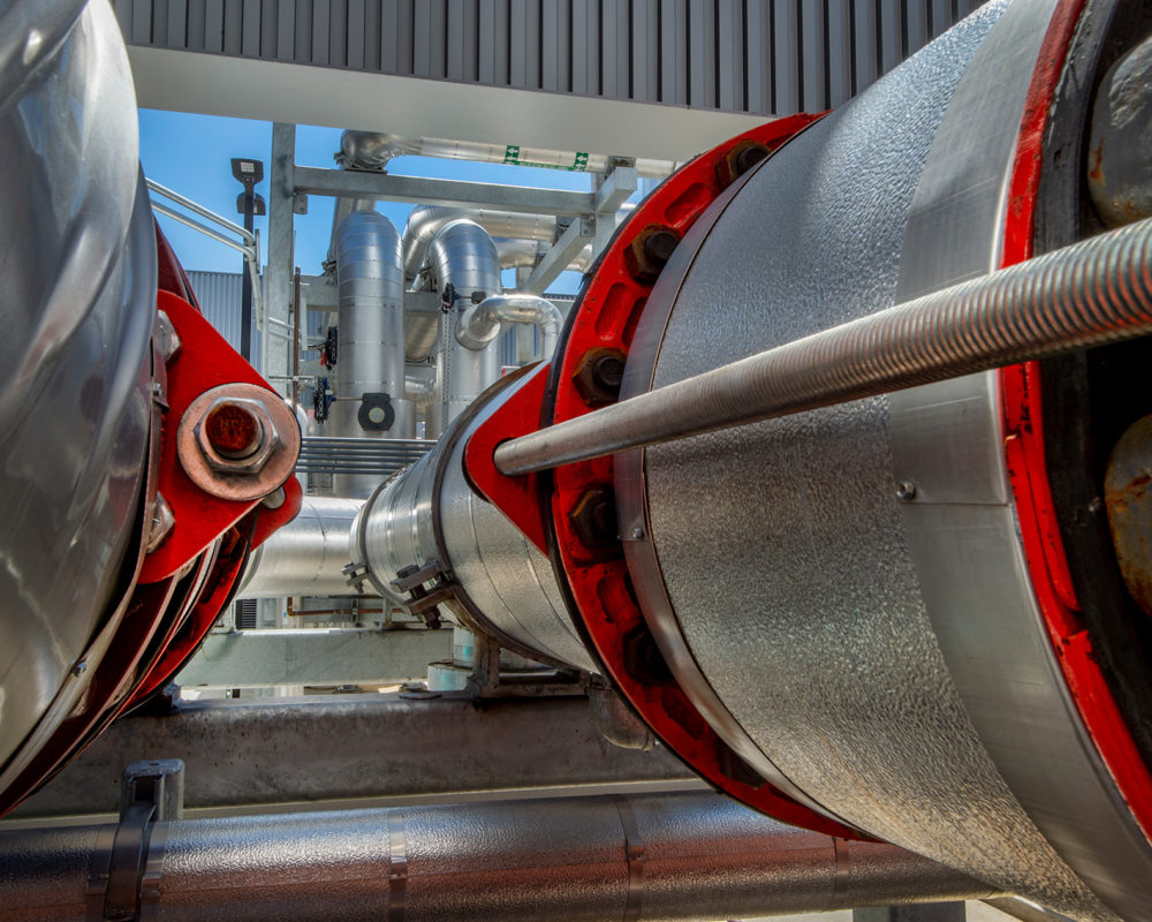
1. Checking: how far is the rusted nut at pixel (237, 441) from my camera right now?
Roughly 106.9 centimeters from the viewpoint.
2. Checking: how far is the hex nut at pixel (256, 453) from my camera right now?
Roughly 108.5 centimeters from the viewpoint.
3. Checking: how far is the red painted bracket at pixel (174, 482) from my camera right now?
Roughly 105.6 centimeters from the viewpoint.
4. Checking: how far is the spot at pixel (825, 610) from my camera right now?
Roughly 87.5 centimeters from the viewpoint.
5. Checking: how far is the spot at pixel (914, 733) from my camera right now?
Roughly 84.2 centimeters from the viewpoint.
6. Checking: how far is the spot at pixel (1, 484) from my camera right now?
Roughly 79.2 centimeters from the viewpoint.
